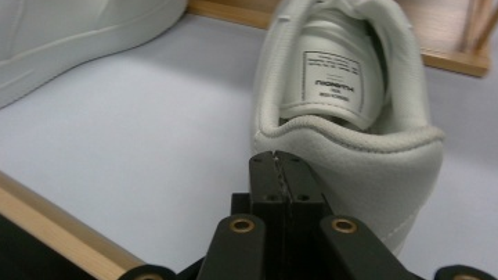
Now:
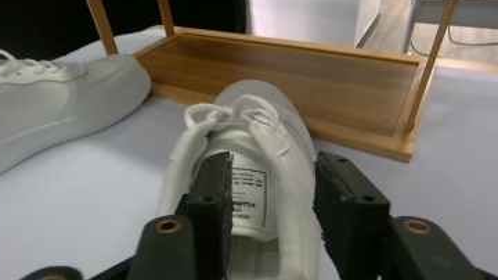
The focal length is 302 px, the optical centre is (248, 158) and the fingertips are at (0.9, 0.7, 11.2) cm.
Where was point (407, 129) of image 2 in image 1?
[479, 45]
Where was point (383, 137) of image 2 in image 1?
[453, 53]
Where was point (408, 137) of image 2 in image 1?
[481, 53]
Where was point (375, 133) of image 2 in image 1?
[442, 49]
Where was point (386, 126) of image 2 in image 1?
[453, 43]
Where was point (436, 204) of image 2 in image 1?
out of view
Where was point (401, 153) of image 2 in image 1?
[475, 67]
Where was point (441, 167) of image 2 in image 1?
out of view
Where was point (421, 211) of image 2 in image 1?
out of view
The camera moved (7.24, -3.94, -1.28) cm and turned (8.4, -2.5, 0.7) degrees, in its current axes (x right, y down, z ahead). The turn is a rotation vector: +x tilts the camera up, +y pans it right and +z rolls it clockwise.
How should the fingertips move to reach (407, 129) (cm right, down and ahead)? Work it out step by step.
Same point in image 1: (479, 45)
Lens distortion: small
Without the rotation = (479, 45) rotated by (-8.4, 2.5, -0.7) degrees = (489, 87)
Shift in x = 489 - 407 = 82 px
Pixels from centre = 489 - 248 = 241 px
Depth = (focal length · move right - pixels from centre · move ahead) / shift = (302 · 7.24 - 241 · (-1.28)) / 82 = (2186.48 - (-308.48)) / 82 = 2494.96 / 82 = 30.4 cm
Right of the camera ≈ 16.1 cm
Down from the camera ≈ -3.0 cm
From the fingertips = (right, down, depth) - fingertips = (16.1, -3.0, 30.4) - (0.9, 0.7, 11.2) = (15.2, -3.7, 19.2) cm
Between the fingers? no
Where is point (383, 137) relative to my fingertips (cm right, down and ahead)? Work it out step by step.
Same point in image 1: (453, 53)
Lens distortion: small
Without the rotation = (453, 53) rotated by (-8.4, 2.5, -0.7) degrees = (463, 96)
Shift in x = 463 - 383 = 80 px
Pixels from centre = 463 - 248 = 215 px
Depth = (focal length · move right - pixels from centre · move ahead) / shift = (302 · 7.24 - 215 · (-1.28)) / 80 = (2186.48 - (-275.2)) / 80 = 2461.68 / 80 = 30.8 cm
Right of the camera = (x - centre x) · depth / focal length = (383 - 248) · 30.8 / 302 = 13.8 cm
Down from the camera = (y - centre y) · depth / focal length = (137 - 158) · 30.8 / 302 = -2.1 cm
From the fingertips = (right, down, depth) - fingertips = (13.8, -2.1, 30.8) - (0.9, 0.7, 11.2) = (12.9, -2.8, 19.6) cm
Between the fingers? no
